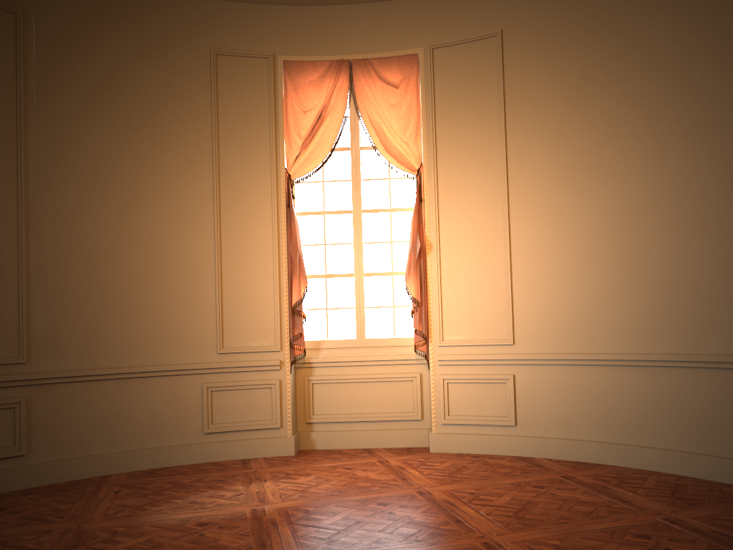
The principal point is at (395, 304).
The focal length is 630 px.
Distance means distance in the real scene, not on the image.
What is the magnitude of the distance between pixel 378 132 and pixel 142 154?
2.12m

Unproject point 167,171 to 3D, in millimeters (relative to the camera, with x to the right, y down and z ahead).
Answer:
(-2048, -1189, 5686)

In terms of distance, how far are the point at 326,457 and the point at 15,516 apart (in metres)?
2.43

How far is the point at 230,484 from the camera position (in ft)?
15.9

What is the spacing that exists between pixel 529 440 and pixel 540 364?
0.66 metres

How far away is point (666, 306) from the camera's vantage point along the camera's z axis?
4.78 m

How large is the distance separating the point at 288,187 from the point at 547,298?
8.54 ft

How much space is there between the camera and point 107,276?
17.7 feet

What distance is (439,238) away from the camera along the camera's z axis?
5.87 m

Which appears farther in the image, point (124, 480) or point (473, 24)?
point (473, 24)

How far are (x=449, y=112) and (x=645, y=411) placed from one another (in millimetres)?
3125

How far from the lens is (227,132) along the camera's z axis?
19.4 feet

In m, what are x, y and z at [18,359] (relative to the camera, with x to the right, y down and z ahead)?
(-2.93, 0.43, 4.92)

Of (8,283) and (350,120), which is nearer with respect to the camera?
(8,283)

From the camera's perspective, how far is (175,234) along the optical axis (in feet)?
18.7

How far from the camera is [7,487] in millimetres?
4815

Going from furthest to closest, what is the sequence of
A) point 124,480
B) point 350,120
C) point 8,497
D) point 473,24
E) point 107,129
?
point 350,120 → point 473,24 → point 107,129 → point 124,480 → point 8,497

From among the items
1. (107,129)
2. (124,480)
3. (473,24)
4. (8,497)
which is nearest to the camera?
(8,497)

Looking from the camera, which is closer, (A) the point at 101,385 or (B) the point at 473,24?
(A) the point at 101,385

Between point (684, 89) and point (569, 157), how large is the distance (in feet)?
3.30

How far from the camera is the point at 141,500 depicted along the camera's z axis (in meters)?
4.44

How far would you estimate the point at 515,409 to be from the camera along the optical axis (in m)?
5.56

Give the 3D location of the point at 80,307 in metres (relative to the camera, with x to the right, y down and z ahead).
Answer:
(-2.61, 0.03, 5.26)
